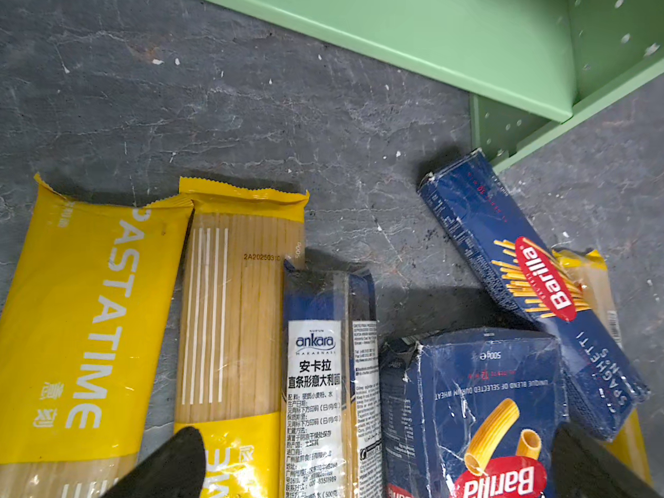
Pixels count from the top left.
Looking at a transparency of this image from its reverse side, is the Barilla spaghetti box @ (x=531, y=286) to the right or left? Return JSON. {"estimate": "left"}
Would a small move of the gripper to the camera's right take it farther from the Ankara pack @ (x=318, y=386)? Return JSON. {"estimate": "yes"}
